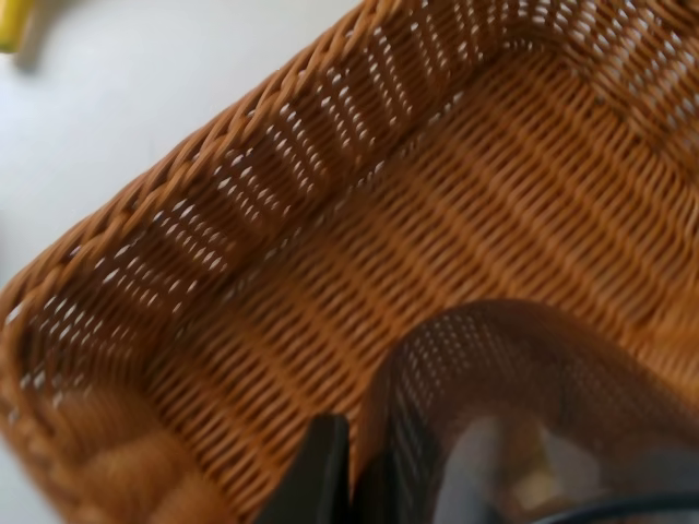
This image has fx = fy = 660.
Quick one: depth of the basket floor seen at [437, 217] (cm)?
27.8 centimeters

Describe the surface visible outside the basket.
A plain, pale white or grey surface

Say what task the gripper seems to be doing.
Possibly reaching into a basket

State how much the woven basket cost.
Can't tell from the photo

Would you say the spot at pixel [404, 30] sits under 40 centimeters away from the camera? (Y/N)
Y

